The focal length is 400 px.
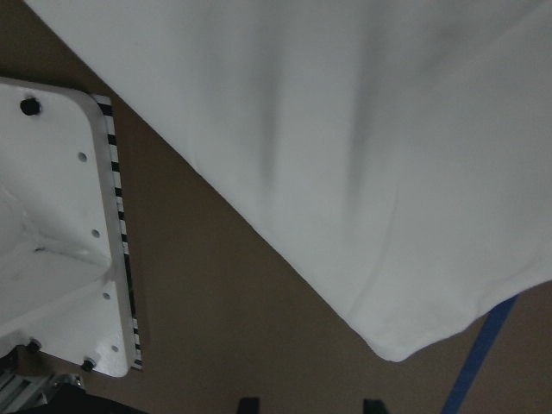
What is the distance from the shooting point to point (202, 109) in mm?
238

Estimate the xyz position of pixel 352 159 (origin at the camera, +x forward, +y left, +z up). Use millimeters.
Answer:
(228, -43, 27)

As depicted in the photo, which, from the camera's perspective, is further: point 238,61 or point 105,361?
point 105,361

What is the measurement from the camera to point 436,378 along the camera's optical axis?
0.291 metres

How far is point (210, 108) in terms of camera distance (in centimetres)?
23.6

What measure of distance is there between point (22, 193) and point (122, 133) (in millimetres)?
111

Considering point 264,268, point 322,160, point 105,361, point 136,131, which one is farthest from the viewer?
point 105,361

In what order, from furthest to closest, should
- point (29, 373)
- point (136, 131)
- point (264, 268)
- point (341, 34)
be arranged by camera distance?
point (29, 373)
point (264, 268)
point (136, 131)
point (341, 34)

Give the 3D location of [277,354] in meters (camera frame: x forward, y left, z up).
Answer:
(0.335, 0.000, -0.125)

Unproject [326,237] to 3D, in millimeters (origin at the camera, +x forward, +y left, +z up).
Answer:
(257, -32, -21)

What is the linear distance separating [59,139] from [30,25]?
2.90 inches

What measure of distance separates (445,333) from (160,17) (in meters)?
0.258

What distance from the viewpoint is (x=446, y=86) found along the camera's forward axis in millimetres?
198

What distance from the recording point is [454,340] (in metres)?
0.270

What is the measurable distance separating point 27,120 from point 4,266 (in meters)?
0.124

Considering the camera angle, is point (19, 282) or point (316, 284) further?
point (19, 282)

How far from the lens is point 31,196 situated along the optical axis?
31.5 cm

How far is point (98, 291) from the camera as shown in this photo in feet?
1.132

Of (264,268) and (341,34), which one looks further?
(264,268)

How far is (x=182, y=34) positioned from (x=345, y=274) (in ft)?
0.583

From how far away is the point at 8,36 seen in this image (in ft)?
0.865

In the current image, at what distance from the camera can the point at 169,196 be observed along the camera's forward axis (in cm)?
29.0

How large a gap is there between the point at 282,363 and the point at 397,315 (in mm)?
121
